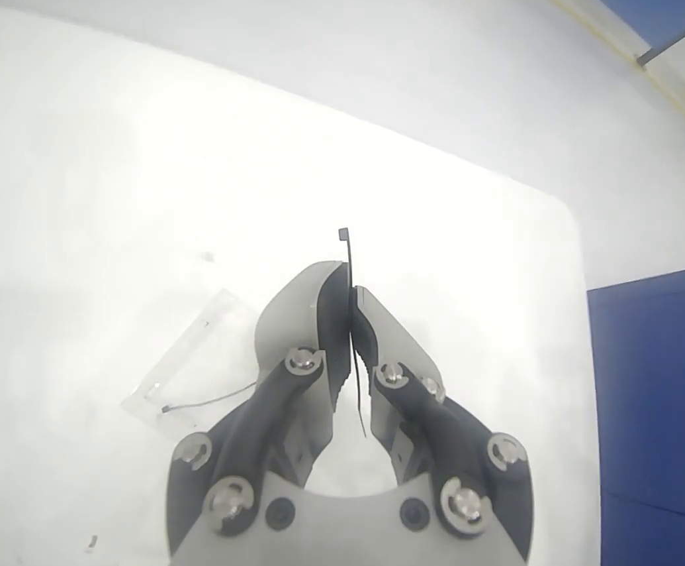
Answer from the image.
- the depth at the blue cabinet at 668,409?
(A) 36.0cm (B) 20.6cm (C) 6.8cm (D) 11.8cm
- A
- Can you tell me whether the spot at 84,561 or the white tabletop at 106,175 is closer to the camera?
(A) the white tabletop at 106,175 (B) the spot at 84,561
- B
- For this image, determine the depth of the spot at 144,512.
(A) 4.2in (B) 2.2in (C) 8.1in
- C
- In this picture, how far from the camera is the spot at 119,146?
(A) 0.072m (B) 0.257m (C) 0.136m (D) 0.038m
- B
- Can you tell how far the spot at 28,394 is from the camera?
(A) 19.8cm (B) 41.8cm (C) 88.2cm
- A
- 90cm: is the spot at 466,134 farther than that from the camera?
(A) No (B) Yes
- B
